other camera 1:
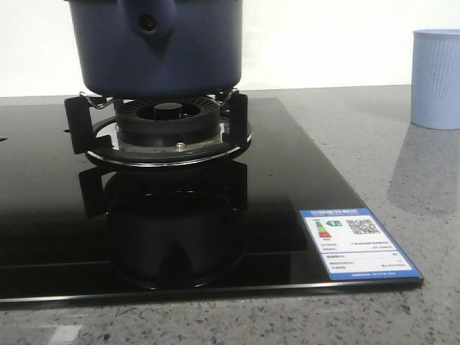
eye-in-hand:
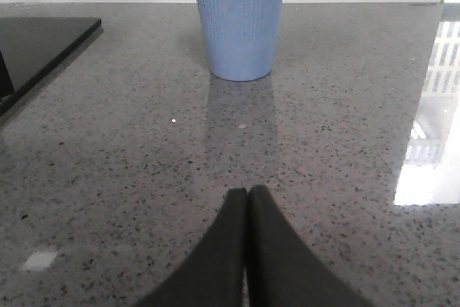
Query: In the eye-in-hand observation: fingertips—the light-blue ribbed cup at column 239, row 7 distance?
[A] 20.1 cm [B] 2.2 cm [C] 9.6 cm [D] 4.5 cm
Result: [A]
